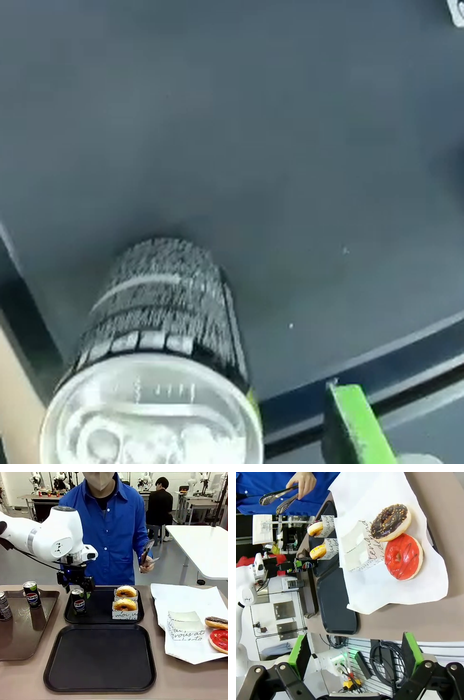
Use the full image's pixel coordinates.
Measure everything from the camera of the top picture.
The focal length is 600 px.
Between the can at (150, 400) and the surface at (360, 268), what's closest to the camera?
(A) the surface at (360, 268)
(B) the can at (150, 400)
(B)
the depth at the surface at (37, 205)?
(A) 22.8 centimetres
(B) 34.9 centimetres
(A)
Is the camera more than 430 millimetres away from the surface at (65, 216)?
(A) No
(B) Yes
(A)
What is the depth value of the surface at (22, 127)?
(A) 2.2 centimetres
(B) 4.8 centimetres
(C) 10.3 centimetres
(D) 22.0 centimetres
(D)
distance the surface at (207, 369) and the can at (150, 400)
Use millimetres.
14 millimetres
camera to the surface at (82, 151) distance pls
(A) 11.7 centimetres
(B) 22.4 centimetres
(B)
